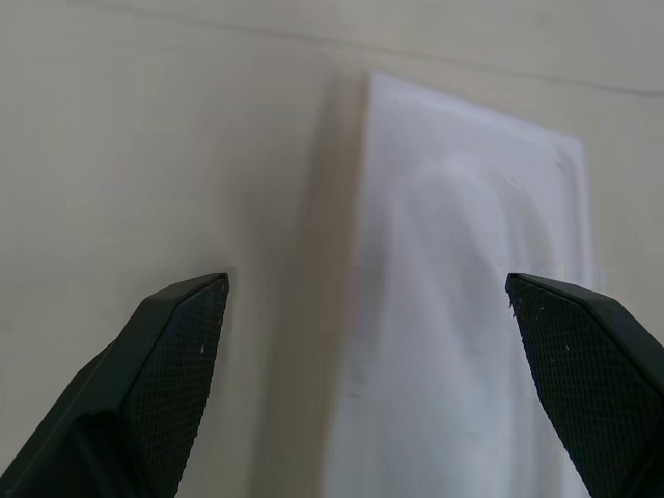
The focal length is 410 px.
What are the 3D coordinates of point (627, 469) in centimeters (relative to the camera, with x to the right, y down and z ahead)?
(4.5, 3.3, 6.1)

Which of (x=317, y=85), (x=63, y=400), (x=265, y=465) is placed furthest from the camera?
(x=317, y=85)

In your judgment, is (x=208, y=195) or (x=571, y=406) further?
(x=208, y=195)

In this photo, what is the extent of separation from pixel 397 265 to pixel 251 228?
0.047m

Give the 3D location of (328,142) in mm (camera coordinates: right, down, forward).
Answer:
(-1, -36, 137)

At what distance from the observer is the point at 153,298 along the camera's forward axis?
0.247 feet

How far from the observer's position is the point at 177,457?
0.228ft

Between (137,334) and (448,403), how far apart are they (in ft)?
0.302

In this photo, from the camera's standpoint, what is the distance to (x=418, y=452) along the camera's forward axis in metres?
0.113

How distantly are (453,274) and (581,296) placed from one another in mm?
58

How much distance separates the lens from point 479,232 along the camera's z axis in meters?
0.144

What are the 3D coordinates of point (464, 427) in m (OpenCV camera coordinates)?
(0.039, 0.053, 0.120)

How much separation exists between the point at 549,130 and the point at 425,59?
0.060 meters

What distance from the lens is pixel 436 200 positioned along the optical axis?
142 mm

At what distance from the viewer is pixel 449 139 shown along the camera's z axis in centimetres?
15.2

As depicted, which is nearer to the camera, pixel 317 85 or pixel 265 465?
pixel 265 465

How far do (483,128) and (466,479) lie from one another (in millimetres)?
124

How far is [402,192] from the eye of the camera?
0.138 meters

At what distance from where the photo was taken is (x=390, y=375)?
0.117 m

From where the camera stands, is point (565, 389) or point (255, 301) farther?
point (255, 301)

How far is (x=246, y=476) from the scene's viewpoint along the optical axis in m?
0.096

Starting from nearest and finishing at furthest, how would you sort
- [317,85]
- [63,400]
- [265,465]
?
[63,400], [265,465], [317,85]
